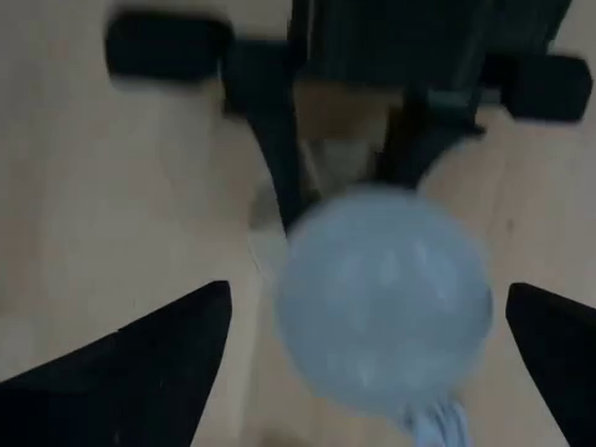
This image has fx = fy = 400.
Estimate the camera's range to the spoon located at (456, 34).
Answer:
I can't see the spoon here.
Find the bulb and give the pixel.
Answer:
(383, 309)
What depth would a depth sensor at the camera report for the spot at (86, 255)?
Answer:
244 millimeters
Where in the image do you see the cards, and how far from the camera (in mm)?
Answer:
I don't see the cards anywhere in the frame.
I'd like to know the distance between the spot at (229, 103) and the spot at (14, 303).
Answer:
194 millimeters
